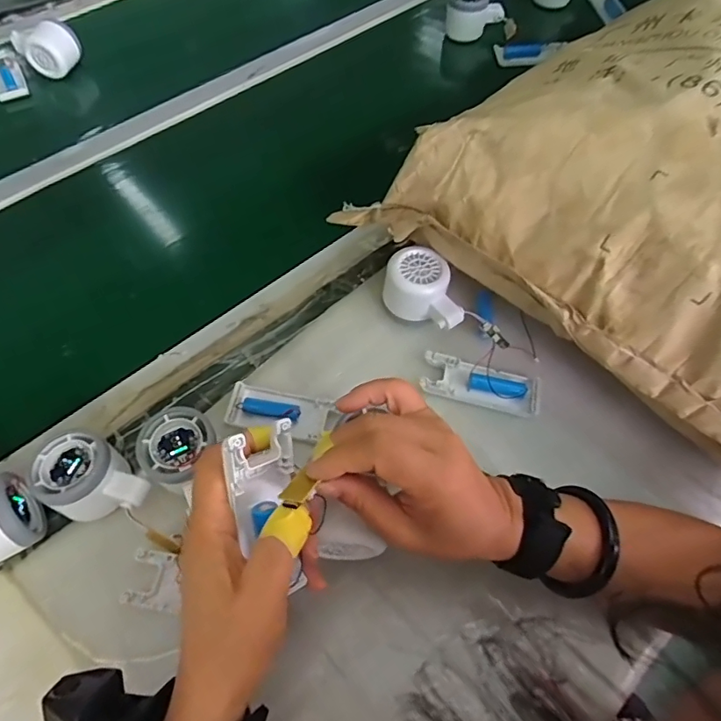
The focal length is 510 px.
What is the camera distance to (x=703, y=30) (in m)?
0.38

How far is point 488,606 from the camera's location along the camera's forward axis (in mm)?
368

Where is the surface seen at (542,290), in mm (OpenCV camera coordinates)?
(139, -53, 388)

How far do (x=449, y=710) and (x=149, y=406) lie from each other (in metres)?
0.34

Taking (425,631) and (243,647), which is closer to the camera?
(243,647)

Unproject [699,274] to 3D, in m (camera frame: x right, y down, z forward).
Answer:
(0.215, -0.055, 0.322)

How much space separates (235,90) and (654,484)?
0.69m

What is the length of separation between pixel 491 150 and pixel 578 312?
0.14 metres

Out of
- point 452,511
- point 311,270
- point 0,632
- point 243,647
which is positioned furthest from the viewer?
point 311,270

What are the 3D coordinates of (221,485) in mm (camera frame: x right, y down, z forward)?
(-74, 67, 272)

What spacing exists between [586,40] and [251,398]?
0.46 m

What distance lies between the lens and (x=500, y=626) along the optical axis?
36.1cm

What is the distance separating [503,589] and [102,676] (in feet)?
0.85

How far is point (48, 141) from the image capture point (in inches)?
27.53

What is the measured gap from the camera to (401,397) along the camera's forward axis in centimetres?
31.1

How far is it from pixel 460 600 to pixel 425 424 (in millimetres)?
167

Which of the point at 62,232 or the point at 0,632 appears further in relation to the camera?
the point at 62,232

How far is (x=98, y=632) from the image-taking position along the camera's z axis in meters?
0.36

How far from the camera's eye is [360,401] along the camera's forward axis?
0.31m

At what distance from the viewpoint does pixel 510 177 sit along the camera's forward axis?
0.37 m

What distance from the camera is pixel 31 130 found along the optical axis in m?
0.69

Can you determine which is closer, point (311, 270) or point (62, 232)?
point (311, 270)

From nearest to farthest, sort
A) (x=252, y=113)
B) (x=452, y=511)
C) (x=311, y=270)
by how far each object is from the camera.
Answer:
(x=452, y=511)
(x=311, y=270)
(x=252, y=113)
